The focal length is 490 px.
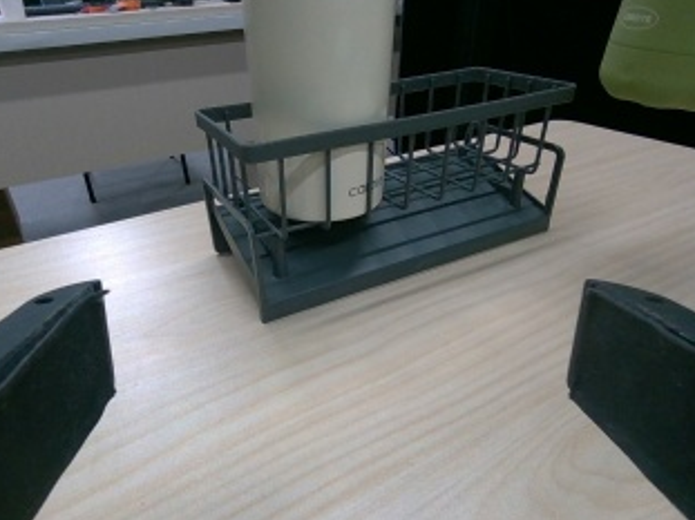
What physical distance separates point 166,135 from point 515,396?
1482 mm

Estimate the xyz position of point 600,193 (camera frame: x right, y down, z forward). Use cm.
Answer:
(22.0, -5.9, 44.8)

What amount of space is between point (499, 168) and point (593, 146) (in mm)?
233

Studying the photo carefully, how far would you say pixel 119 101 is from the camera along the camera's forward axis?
53.75 inches

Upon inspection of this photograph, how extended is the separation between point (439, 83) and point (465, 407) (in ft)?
0.848

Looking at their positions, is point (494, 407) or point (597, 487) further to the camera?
point (494, 407)

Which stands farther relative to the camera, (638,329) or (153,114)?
(153,114)

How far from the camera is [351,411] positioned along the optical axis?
22.4 cm

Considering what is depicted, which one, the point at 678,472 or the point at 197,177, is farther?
the point at 197,177

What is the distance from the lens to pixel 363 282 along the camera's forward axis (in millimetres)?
306

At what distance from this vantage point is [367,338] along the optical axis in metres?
0.269

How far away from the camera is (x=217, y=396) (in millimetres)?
229

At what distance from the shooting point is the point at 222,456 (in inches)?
7.86

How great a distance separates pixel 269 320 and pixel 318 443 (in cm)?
9.0

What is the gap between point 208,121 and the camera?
0.270 metres

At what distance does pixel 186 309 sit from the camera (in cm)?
29.0

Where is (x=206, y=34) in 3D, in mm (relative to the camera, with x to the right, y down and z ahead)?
(-420, -672, 1408)

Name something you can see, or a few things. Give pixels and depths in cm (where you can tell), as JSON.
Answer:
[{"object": "basket", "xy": [387, 206]}, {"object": "tumbler", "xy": [320, 108], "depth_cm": 24.9}]
